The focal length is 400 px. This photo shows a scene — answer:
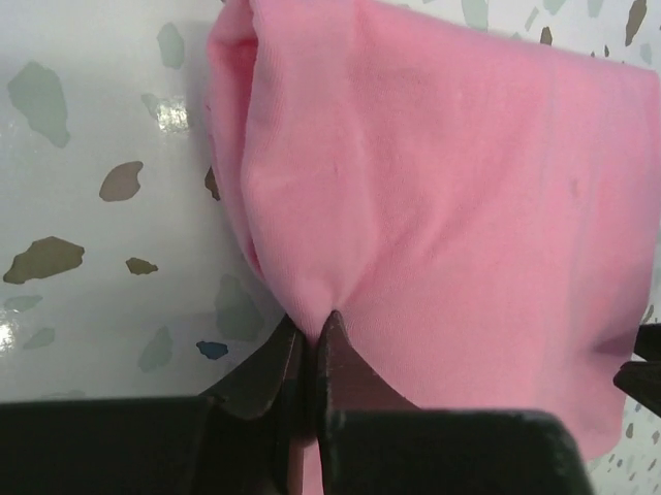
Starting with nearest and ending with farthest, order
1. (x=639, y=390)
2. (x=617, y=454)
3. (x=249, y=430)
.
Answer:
(x=249, y=430) → (x=639, y=390) → (x=617, y=454)

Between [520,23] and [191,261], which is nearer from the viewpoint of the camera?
[191,261]

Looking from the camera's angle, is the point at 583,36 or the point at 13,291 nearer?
the point at 13,291

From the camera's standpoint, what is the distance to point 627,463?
1.159ft

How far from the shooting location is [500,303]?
19.4cm

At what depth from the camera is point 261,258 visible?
12.6 centimetres

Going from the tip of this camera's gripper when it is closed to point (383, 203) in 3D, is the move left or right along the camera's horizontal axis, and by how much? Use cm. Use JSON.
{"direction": "right", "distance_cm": 2.6}

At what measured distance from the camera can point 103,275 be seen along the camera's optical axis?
116 mm

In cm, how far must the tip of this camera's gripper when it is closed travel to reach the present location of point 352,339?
1.9

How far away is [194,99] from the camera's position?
0.385ft

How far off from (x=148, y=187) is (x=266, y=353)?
6.0cm

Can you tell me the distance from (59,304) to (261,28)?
96 millimetres

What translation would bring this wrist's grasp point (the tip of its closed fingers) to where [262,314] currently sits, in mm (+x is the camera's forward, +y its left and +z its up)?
(-4, 18, 2)

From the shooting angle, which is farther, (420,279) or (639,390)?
(639,390)

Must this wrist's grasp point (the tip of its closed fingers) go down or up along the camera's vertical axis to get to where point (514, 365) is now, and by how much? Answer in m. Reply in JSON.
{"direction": "down", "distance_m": 0.035}

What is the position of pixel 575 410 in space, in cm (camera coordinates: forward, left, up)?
(23.9, -14.3, -9.6)

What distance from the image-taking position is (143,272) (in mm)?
122

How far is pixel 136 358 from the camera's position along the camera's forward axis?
0.127 m

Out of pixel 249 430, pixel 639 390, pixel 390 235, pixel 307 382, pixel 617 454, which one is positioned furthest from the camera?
pixel 617 454

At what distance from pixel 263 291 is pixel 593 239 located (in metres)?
0.185

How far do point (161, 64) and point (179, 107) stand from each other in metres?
0.012

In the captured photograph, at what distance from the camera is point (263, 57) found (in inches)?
4.48

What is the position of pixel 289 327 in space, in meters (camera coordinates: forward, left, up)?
(0.121, 0.014, -0.023)

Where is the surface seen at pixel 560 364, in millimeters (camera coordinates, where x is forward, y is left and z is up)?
(226, -126, -64)

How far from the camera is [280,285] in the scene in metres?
0.125

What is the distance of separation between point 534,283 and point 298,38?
0.160 metres

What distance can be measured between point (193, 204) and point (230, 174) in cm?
1.5
